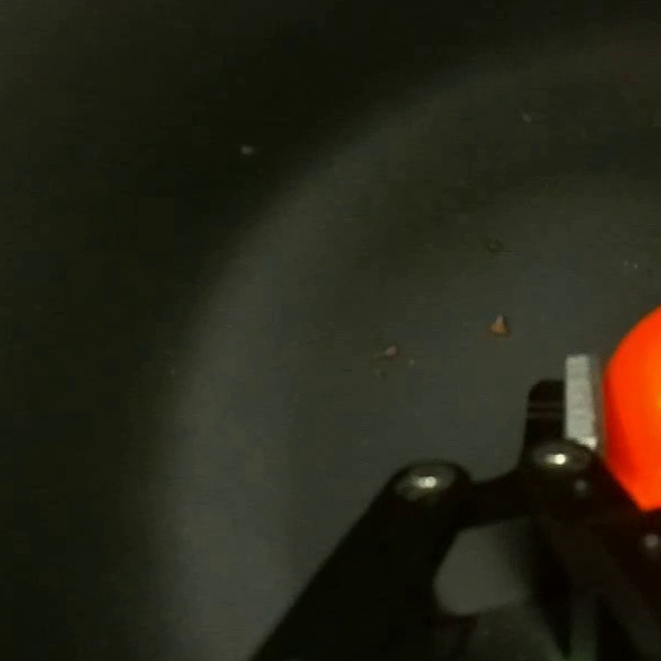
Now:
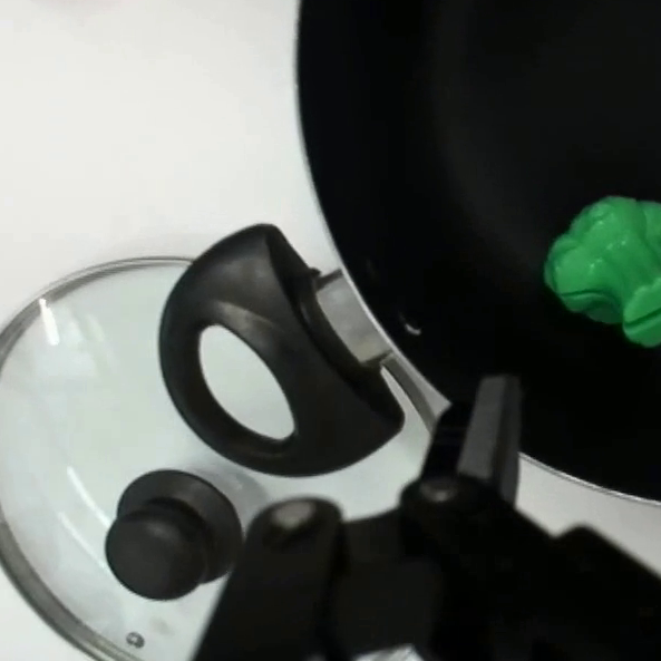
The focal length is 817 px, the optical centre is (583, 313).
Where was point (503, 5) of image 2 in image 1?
[331, 320]
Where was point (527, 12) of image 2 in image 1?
[369, 337]
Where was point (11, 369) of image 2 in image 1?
out of view
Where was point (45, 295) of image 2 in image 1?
out of view
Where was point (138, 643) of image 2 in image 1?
out of view
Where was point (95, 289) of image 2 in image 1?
out of view
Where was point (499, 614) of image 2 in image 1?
on the gripper
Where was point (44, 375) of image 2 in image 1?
out of view
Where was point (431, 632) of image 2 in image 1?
on the gripper
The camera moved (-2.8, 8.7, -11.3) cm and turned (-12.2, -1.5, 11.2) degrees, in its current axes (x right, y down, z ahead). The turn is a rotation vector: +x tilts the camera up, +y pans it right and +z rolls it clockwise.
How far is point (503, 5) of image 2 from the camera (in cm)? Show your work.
Same point in image 1: (331, 320)
Lens distortion: small
Without the rotation = (331, 320) rotated by (12.2, 1.5, -11.2) degrees = (340, 193)
Disparity in y = 193 - 5 = 188 px
Pixels from centre = 193 - 313 = -120 px
Depth = (focal length · move down - pixels from centre · move ahead) / disparity = (817 · 8.7 - (-120) · (-11.3)) / 188 = (7107.9 - 1356) / 188 = 5751.9 / 188 = 30.6 cm
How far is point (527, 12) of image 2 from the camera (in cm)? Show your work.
Same point in image 1: (369, 337)
Lens distortion: small
Without the rotation = (369, 337) rotated by (12.2, 1.5, -11.2) degrees = (381, 203)
Disparity in y = 203 - 12 = 191 px
Pixels from centre = 203 - 313 = -110 px
Depth = (focal length · move down - pixels from centre · move ahead) / disparity = (817 · 8.7 - (-110) · (-11.3)) / 191 = (7107.9 - 1243) / 191 = 5864.9 / 191 = 30.7 cm
